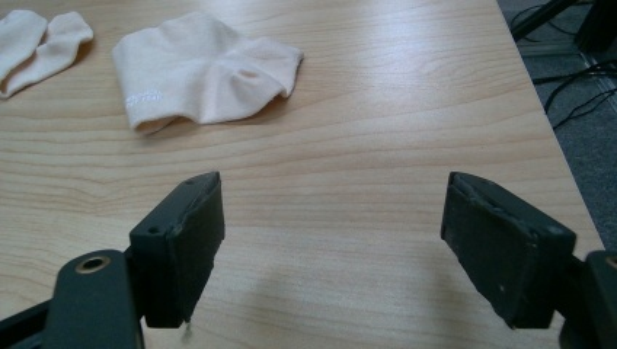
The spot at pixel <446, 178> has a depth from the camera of 5.2 in.
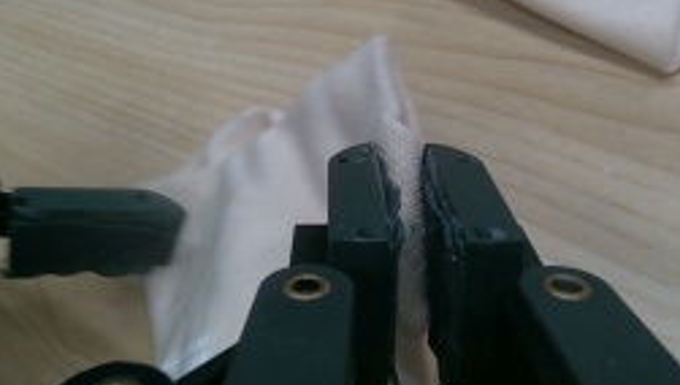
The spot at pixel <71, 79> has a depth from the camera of 9.1 in.
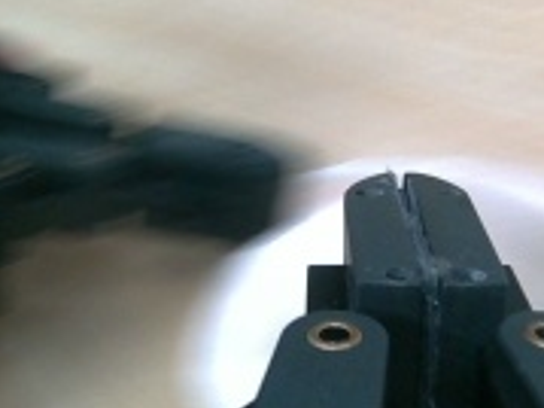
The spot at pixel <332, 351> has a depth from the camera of 2.6 in.
